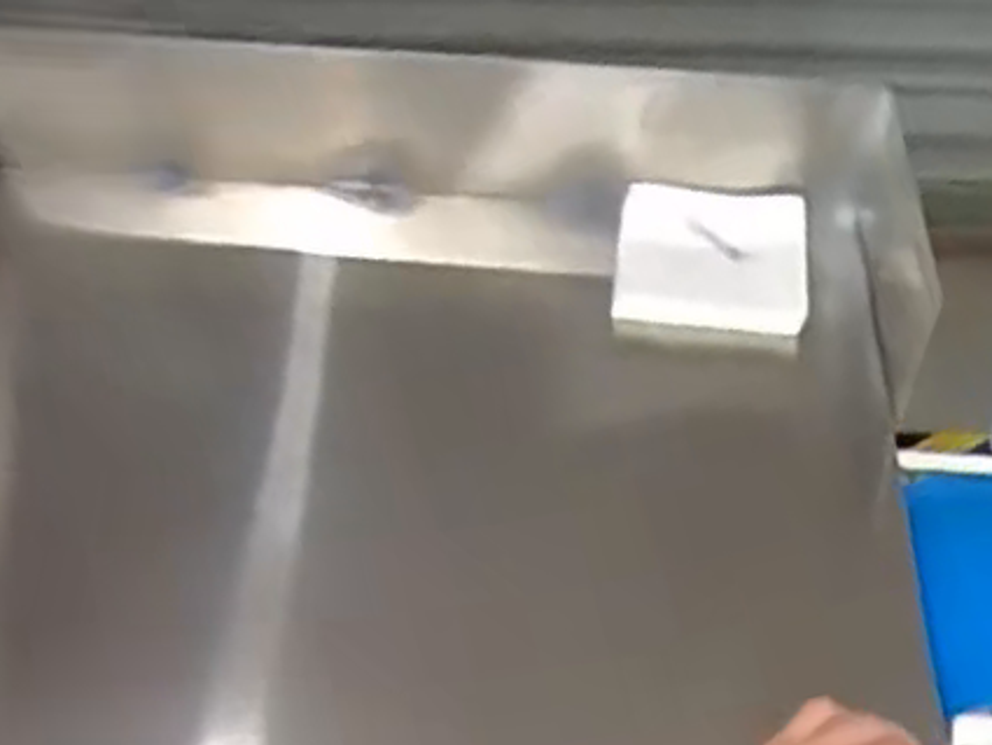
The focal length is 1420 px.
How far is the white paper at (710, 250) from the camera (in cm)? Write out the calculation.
Edge pixels: (615, 260), (807, 260)
Actual size ≈ 12.2 cm
Apparent size = 807 - 615 = 192 px
Distance = focal length · actual size / apparent size = 1420 · 12.2 / 192 = 90.2 cm
